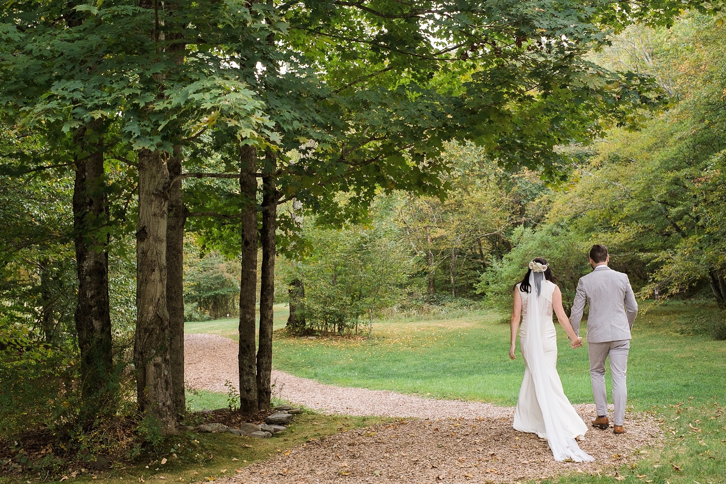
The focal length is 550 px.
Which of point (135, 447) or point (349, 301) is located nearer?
point (135, 447)

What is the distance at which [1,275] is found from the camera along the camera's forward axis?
808cm

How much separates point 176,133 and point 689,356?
1389cm

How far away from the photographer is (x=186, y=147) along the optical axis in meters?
9.51

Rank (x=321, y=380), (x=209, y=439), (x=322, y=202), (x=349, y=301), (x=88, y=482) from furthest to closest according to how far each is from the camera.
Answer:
(x=349, y=301), (x=321, y=380), (x=322, y=202), (x=209, y=439), (x=88, y=482)

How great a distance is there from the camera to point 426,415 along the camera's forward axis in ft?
30.5

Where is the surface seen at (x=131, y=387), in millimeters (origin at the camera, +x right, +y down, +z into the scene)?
(-2601, 1638, 6184)

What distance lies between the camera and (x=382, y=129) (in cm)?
596

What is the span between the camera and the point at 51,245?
30.1ft

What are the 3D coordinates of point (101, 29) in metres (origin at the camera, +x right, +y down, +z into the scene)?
(-2.27, -1.85, 4.79)

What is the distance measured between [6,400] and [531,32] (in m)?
6.26

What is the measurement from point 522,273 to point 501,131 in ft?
58.2

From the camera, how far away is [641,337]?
17.8m

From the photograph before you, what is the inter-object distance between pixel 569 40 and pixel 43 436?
7005 millimetres

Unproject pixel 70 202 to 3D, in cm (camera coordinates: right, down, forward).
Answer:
(-553, -74, 1044)

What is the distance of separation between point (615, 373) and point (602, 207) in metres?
15.1

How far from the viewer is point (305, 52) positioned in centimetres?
924

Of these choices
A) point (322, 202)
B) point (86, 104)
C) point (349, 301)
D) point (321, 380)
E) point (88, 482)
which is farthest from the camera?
point (349, 301)

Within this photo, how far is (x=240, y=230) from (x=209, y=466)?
4.88 metres

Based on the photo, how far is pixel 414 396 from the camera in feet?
37.6

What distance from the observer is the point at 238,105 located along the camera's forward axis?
12.7ft

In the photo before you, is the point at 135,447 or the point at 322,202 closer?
the point at 135,447

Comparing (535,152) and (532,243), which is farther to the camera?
(532,243)
